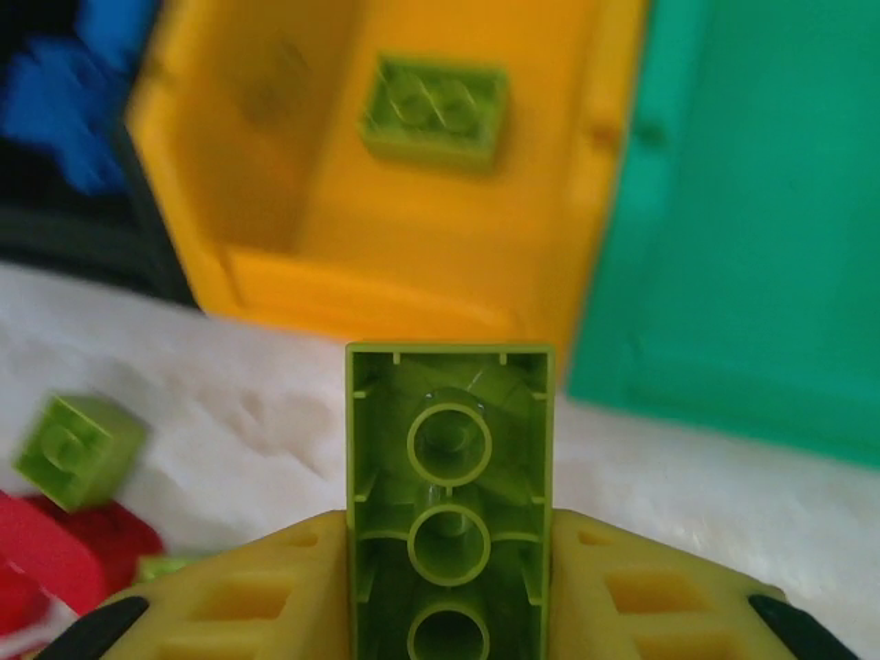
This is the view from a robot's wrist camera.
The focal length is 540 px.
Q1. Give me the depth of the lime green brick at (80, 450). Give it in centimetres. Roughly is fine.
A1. 20 cm

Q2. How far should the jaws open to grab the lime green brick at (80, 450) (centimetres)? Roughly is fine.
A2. 4 cm

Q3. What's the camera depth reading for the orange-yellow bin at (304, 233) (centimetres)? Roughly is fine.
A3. 21 cm

